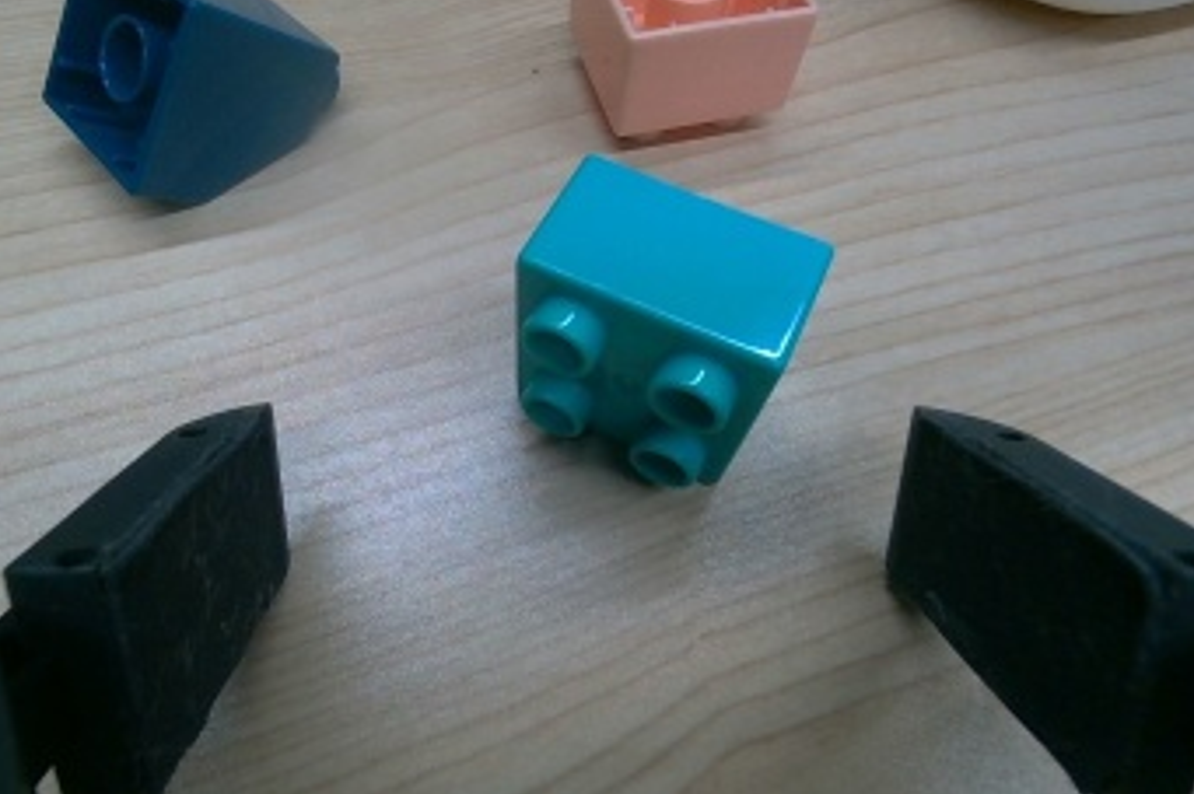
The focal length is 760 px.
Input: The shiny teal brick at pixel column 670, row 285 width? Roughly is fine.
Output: Approximately 3 cm.
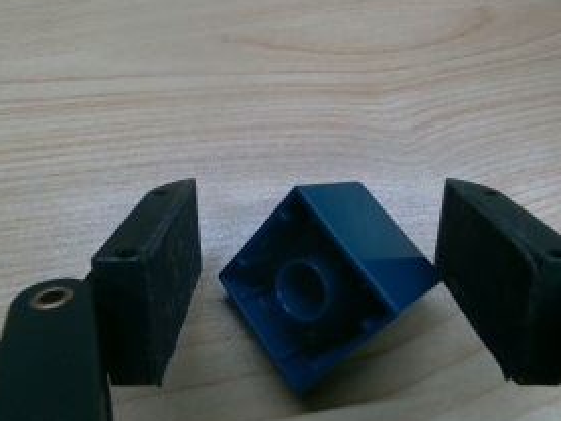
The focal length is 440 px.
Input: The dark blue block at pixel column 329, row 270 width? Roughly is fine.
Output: Approximately 4 cm.
